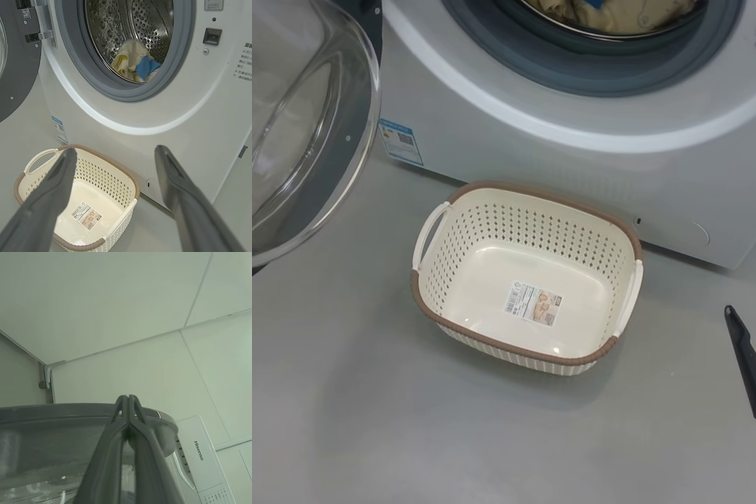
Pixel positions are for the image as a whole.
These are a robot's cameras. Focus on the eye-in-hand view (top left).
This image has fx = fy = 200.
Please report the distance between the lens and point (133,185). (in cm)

approx. 48.6 centimeters

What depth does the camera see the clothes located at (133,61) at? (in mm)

approx. 571 millimeters

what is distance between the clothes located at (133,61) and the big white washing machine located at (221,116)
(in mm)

approx. 331 millimeters

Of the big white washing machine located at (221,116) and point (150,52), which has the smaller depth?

the big white washing machine located at (221,116)

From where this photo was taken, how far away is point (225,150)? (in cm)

approx. 34.5 centimeters

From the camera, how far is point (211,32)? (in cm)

approx. 28.2 centimeters

